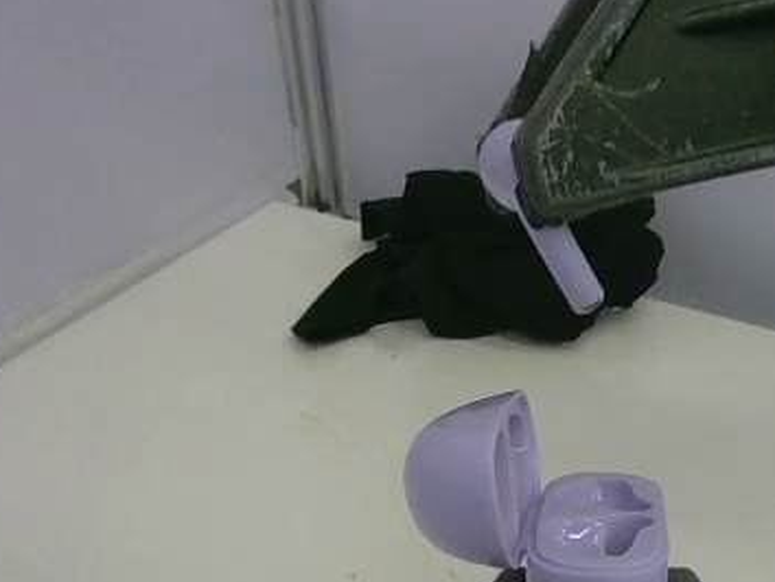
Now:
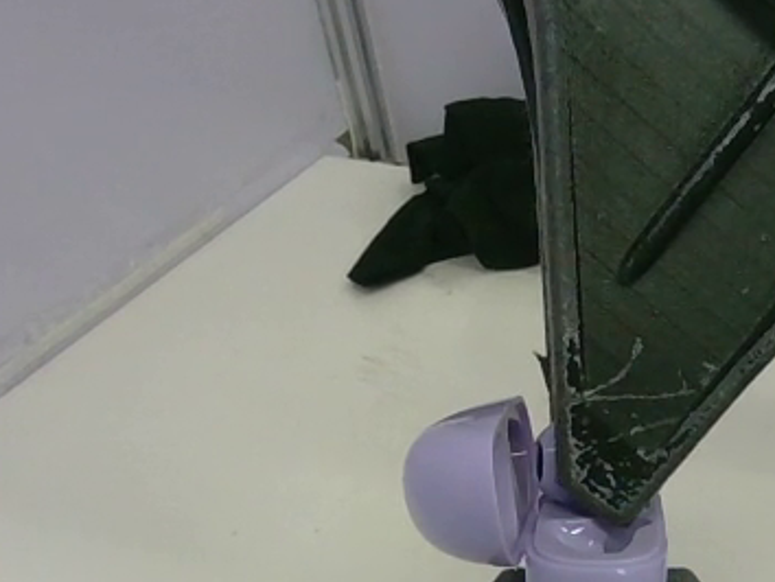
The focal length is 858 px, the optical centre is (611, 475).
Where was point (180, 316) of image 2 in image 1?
[111, 353]
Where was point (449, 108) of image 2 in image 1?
[411, 176]
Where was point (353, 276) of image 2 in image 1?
[297, 330]
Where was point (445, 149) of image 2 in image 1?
[402, 214]
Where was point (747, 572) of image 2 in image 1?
out of view
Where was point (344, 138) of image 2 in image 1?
[295, 186]
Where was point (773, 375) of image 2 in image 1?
[710, 468]
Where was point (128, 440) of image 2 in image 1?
[45, 482]
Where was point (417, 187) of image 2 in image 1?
[367, 244]
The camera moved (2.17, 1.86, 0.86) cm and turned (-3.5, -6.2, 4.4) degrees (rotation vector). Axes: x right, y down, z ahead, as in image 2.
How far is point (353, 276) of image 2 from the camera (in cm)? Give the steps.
Same point in image 1: (297, 330)
Lens distortion: small
Without the rotation = (297, 330) rotated by (3.5, 6.2, -4.4) degrees = (384, 302)
Disparity in x = 384 - 353 = 31 px
Pixels from centre = 384 - 611 = -227 px
Depth = (focal length × move right - pixels from centre × move ahead) / disparity = (858 × 2.17 - (-227) × 0.86) / 31 = (1861.86 - (-195.22)) / 31 = 2057.08 / 31 = 66.4 cm
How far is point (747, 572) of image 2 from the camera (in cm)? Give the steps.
Same point in image 1: out of view, so can't triangulate
Depth ≈ 46.2 cm
